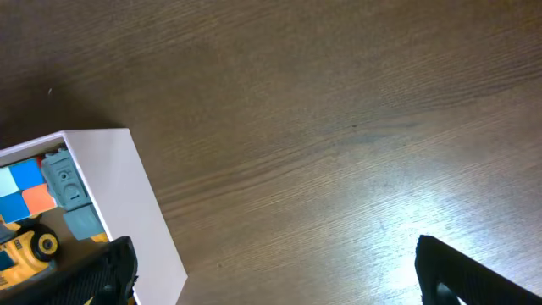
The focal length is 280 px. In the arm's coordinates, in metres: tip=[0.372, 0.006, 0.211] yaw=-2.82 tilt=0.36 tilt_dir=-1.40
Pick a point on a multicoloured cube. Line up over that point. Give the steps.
Multicoloured cube: at (27, 200)
Going straight down, the gripper lands at: (258, 167)
Offset right in the picture: about -0.217 m
Offset up in the picture: about -0.025 m
Picture right, in the arm's axes = (cos(yaw), sin(yaw)) = (cos(-2.82), sin(-2.82)) = (-0.949, -0.316)
Picture up, in the arm's axes = (-sin(yaw), cos(yaw)) = (0.316, -0.949)
Move = offset right * picture right + offset up * picture up = -0.217 * (-0.949, -0.316) + (-0.025) * (0.316, -0.949) = (0.198, 0.092) m
Target = tip + move = (0.372, 0.006) + (0.198, 0.092) = (0.570, 0.098) m
Distance to move = sqrt(0.198^2 + 0.092^2) = 0.218 m
Already lined up (within 0.02 m)? 0.218 >= 0.02, so no
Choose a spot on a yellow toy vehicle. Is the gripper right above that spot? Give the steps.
Yellow toy vehicle: at (29, 250)
Going straight down, the gripper lands at: (258, 167)
Offset right in the picture: about -0.231 m
Offset up in the picture: about -0.080 m
Picture right, in the arm's axes = (cos(yaw), sin(yaw)) = (cos(-2.82), sin(-2.82)) = (-0.949, -0.316)
Picture up, in the arm's axes = (-sin(yaw), cos(yaw)) = (0.316, -0.949)
Move = offset right * picture right + offset up * picture up = -0.231 * (-0.949, -0.316) + (-0.080) * (0.316, -0.949) = (0.194, 0.149) m
Target = tip + move = (0.372, 0.006) + (0.194, 0.149) = (0.566, 0.155) m
Distance to move = sqrt(0.194^2 + 0.149^2) = 0.245 m
Lined up (within 0.02 m)? 0.245 >= 0.02, so no
